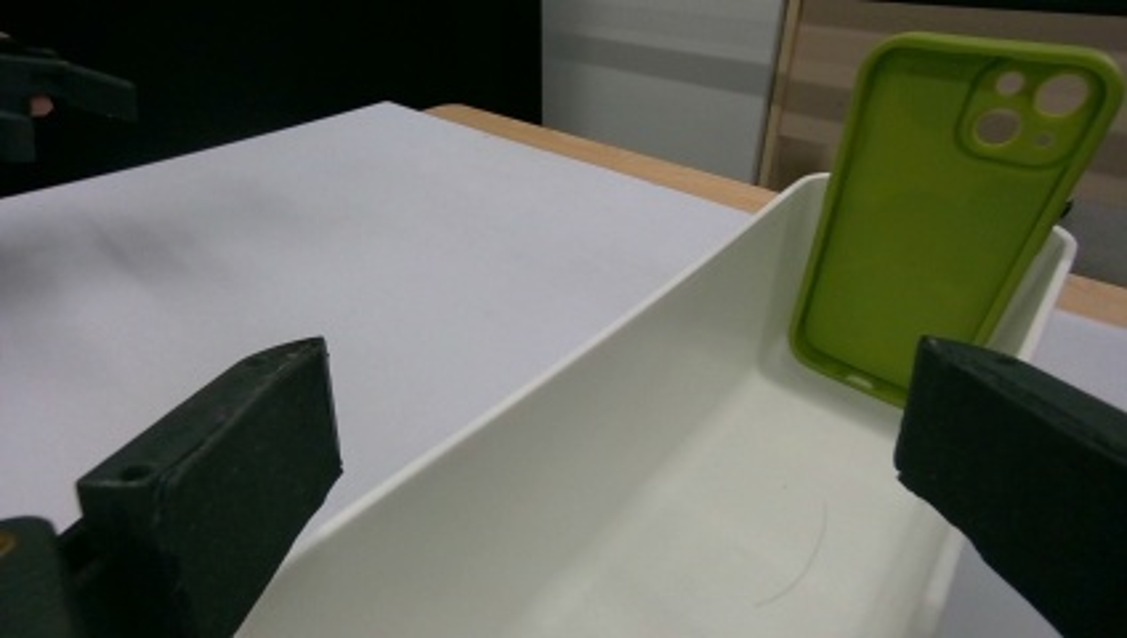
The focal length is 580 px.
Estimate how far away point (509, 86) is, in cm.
160.4
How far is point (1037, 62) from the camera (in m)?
0.184
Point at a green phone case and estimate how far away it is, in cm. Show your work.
Pixel: (939, 216)
Edge pixels: (838, 379), (1014, 42)
Apparent span = √((1014 − 838)² + (379 − 42)²) = 380 px
Real span ≈ 15.2 cm
Distance = focal length × real span ÷ apparent span = 580 × 15.2 ÷ 380 = 23.2 cm
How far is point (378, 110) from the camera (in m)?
0.682
